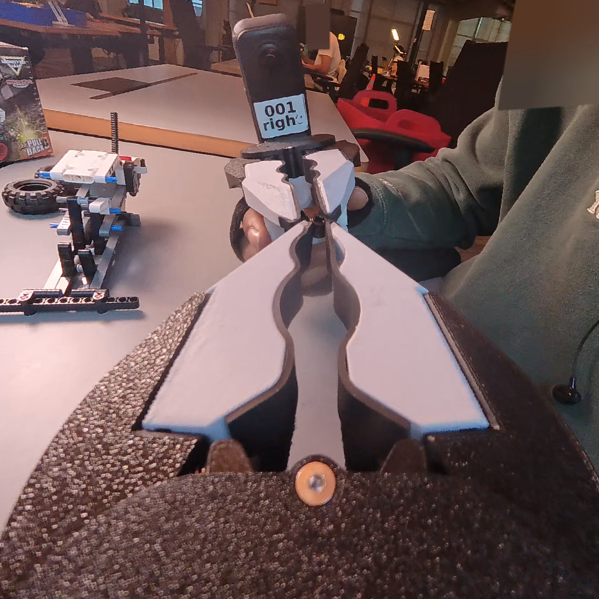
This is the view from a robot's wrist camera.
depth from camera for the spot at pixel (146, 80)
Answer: Looks like 1068mm.
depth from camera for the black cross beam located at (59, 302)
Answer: Looks like 284mm.
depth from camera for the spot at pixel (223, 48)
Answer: Looks like 3501mm.
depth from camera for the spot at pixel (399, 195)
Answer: Looks like 380mm.
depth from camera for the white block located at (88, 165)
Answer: Looks like 315mm.
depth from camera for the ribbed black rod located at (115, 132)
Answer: Looks like 395mm.
